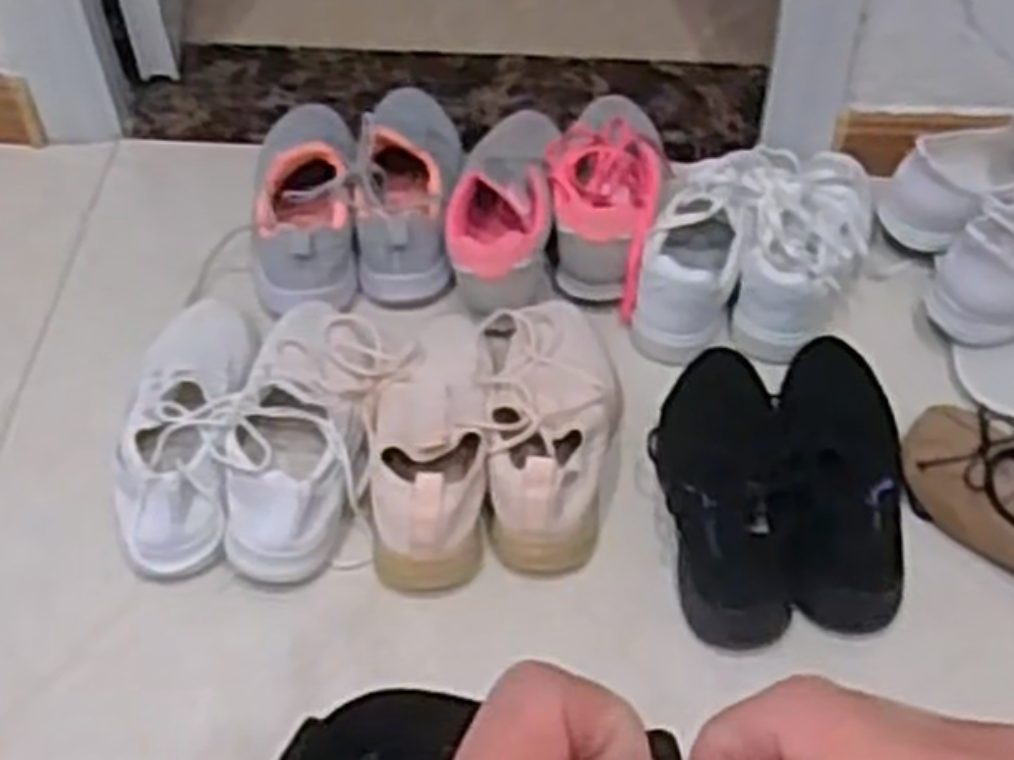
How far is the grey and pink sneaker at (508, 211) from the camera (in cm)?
116.1
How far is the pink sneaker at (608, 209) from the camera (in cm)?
117.7
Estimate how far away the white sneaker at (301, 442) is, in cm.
98.5
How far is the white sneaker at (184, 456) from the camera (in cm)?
99.7
